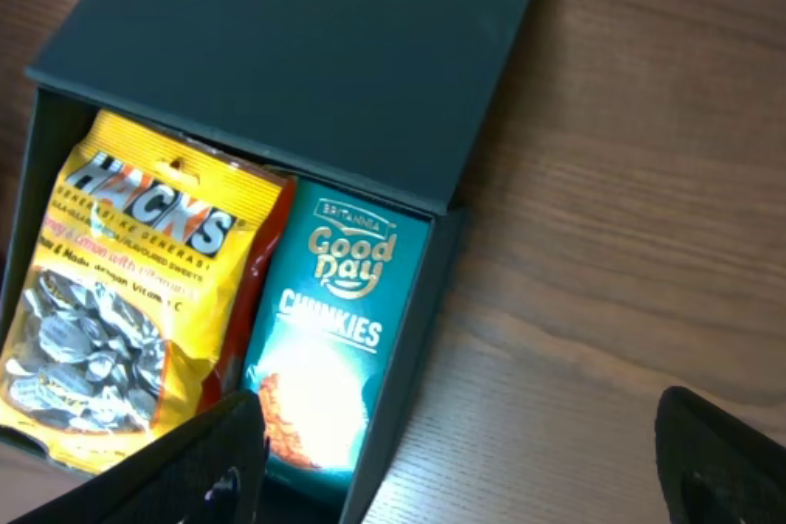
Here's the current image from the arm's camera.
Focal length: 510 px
Q1. what depth is the yellow bag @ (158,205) at
A1. 23.4 centimetres

Q2. What is the distance between the camera and the lid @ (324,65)?
A2. 21.9 centimetres

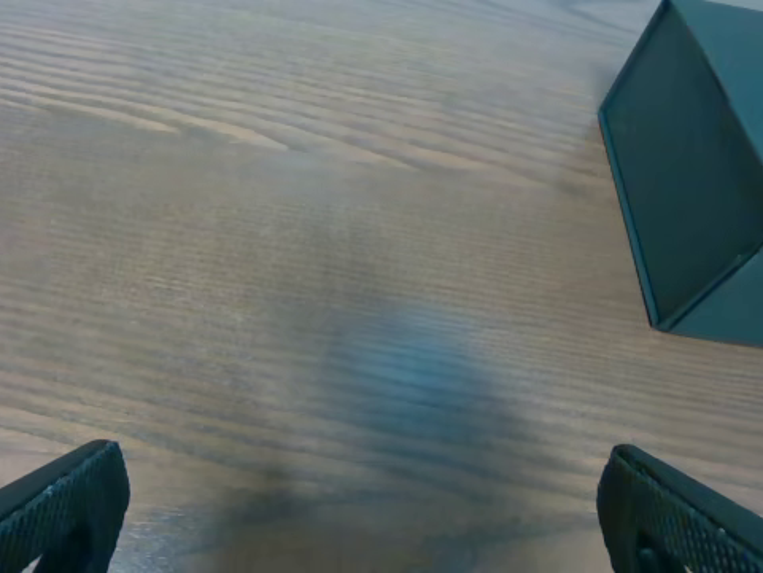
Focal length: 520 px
Q3. what depth is the box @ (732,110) at
A3. 22.4 centimetres

